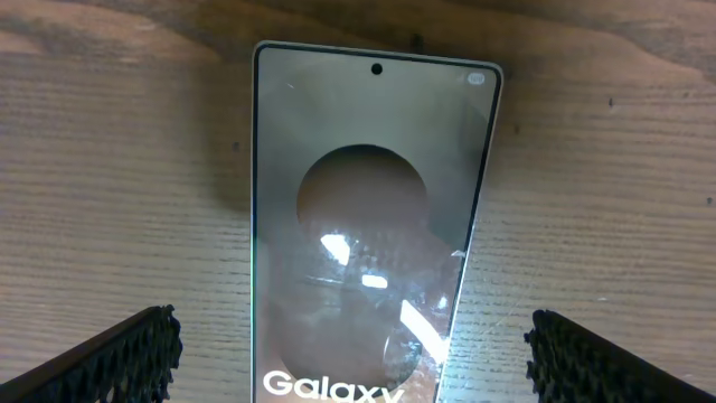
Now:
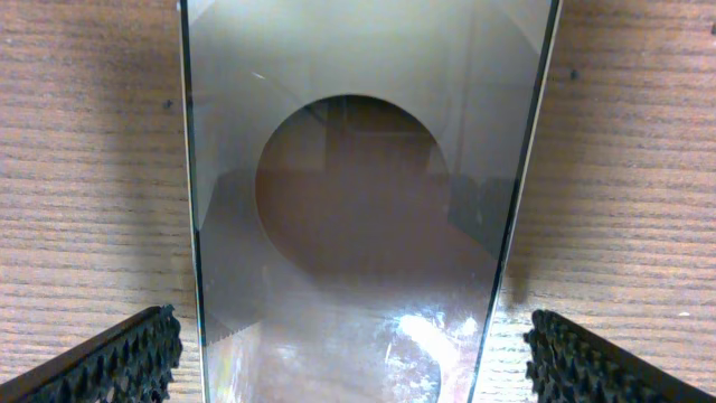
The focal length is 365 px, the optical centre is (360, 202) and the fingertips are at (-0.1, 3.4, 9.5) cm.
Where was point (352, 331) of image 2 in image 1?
[359, 305]
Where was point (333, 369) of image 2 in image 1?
[345, 334]
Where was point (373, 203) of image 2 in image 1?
[375, 215]
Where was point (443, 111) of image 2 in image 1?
[425, 156]
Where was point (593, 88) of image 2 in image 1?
[531, 140]
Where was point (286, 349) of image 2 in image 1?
[312, 317]
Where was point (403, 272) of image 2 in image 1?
[396, 263]
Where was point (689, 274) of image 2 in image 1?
[604, 270]
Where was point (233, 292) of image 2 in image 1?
[276, 275]
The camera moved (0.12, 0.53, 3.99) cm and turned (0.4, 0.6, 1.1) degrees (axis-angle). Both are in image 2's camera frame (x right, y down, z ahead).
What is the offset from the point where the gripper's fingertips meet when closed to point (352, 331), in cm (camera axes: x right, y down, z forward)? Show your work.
Match in image 1: (359, 305)
Lens distortion: small
With the camera's turn undone = (359, 305) rotated by (-0.4, -0.6, -1.1) degrees = (357, 308)
Shift in y = 308 − 331 = -23 px
Pixels from centre = 308 − 202 = 106 px
Depth = (focal length × move down − pixels from centre × move ahead) ÷ shift = (365 × 0.53 − 106 × 3.99) ÷ (-23) = (193.45 − 422.94) ÷ (-23) = -229.49 ÷ (-23) = 10.0 cm
Right of the camera = (x − centre x) × depth ÷ focal length = (352 − 360) × 10.0 ÷ 365 = -0.2 cm
Down from the camera = (y − centre y) × depth ÷ focal length = (331 − 202) × 10.0 ÷ 365 = 3.5 cm
From the fingertips = (right, down, depth) − fingertips = (-0.2, 3.5, 10.0) − (-0.1, 3.4, 9.5) = (-0.1, 0.1, 0.5) cm
Between the fingers? yes
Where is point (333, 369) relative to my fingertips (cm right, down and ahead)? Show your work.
Match in image 1: (345, 334)
Lens distortion: small
With the camera's turn undone = (345, 334) rotated by (-0.4, -0.6, -1.1) degrees = (344, 337)
Shift in y = 337 − 369 = -32 px
Pixels from centre = 337 − 202 = 135 px
Depth = (focal length × move down − pixels from centre × move ahead) ÷ shift = (365 × 0.53 − 135 × 3.99) ÷ (-32) = (193.45 − 538.65) ÷ (-32) = -345.2 ÷ (-32) = 10.8 cm
Right of the camera = (x − centre x) × depth ÷ focal length = (333 − 360) × 10.8 ÷ 365 = -0.8 cm
Down from the camera = (y − centre y) × depth ÷ focal length = (369 − 202) × 10.8 ÷ 365 = 4.9 cm
From the fingertips = (right, down, depth) − fingertips = (-0.8, 4.9, 10.8) − (-0.1, 3.4, 9.5) = (-0.7, 1.5, 1.3) cm
Between the fingers? no
